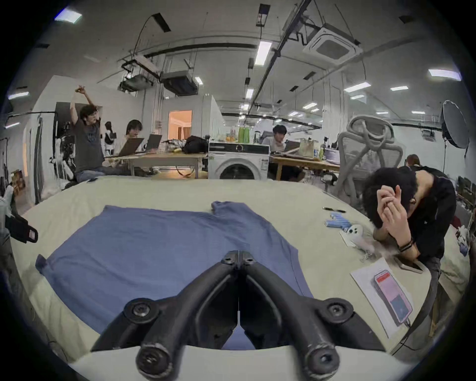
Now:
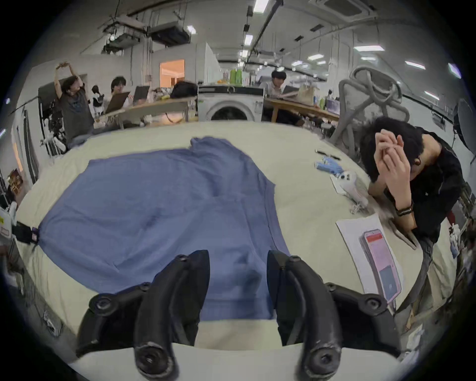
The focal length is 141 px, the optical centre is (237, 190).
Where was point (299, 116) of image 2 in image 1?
[300, 169]
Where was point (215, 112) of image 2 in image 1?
[224, 169]
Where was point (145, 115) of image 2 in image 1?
[156, 165]
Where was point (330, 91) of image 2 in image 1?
[326, 139]
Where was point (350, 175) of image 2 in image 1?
[357, 229]
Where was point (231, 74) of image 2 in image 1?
[239, 132]
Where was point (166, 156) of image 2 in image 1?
[190, 219]
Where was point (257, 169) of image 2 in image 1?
[279, 234]
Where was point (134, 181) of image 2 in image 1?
[161, 242]
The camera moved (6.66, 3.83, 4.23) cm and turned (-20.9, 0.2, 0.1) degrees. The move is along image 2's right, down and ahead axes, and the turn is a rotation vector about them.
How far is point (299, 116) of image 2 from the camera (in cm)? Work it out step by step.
Match in image 1: (300, 169)
Lens distortion: too large to triangulate
Depth by eye ≈ 174.1 cm
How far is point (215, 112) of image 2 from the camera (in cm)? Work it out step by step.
Match in image 1: (224, 169)
Lens distortion: too large to triangulate
Depth by eye ≈ 114.3 cm
